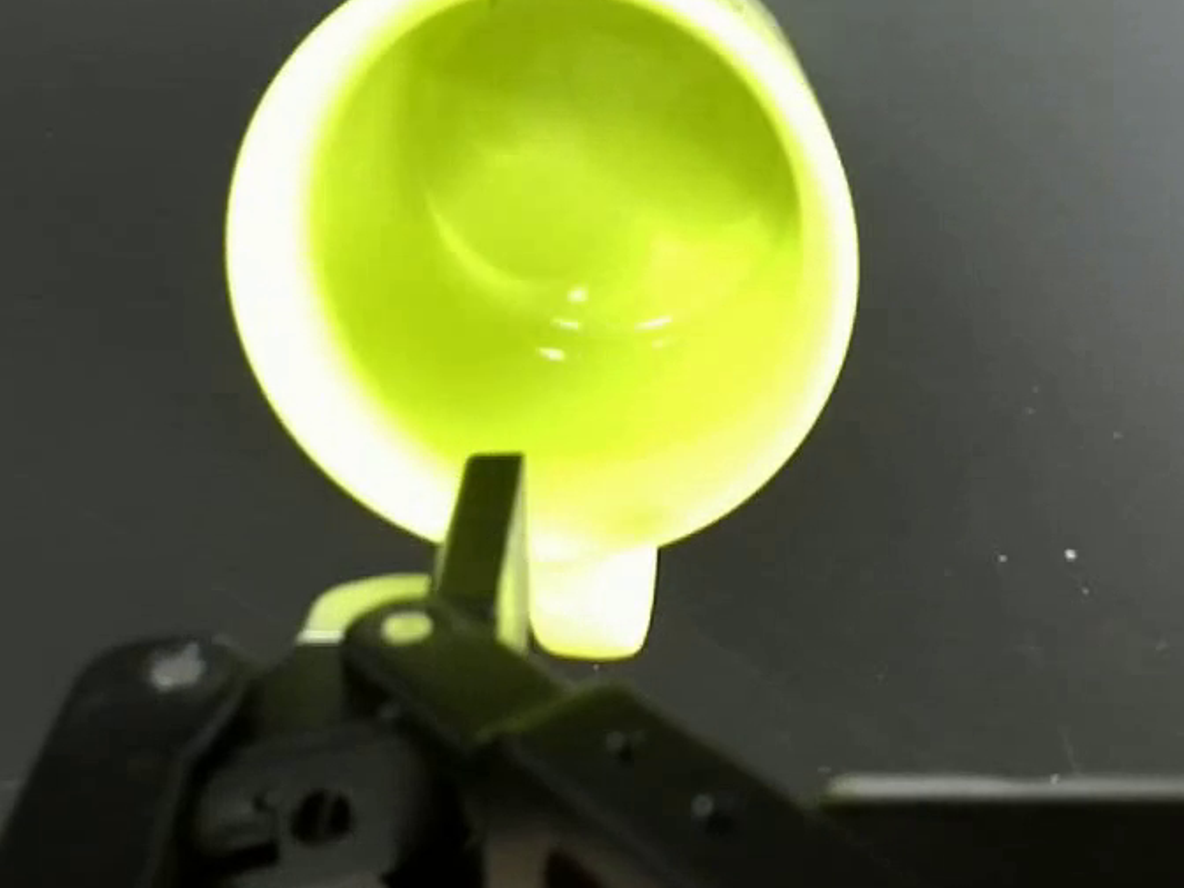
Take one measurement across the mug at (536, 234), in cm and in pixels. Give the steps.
True span ~ 8.6 cm
Edge pixels: (300, 49), (800, 440)
Apparent span = sqrt((800 - 300)**2 + (440 - 49)**2) = 635 px
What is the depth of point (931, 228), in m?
0.266
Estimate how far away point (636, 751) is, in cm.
9.1
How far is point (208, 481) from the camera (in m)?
0.297
